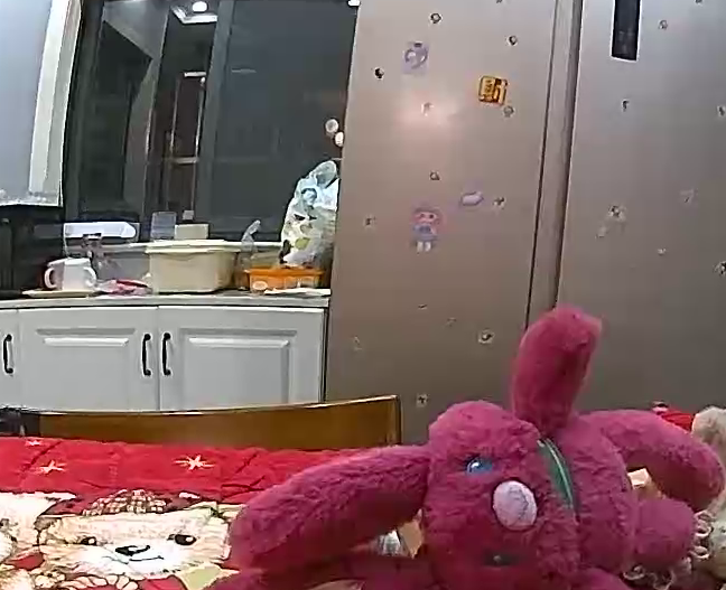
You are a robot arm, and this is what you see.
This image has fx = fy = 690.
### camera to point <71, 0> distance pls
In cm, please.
~210.9 cm

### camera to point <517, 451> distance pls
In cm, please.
~24.3 cm

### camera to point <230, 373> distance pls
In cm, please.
~176.9 cm

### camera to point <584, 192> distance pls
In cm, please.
~130.4 cm

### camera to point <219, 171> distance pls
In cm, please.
~221.7 cm

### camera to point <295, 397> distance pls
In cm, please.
~176.3 cm

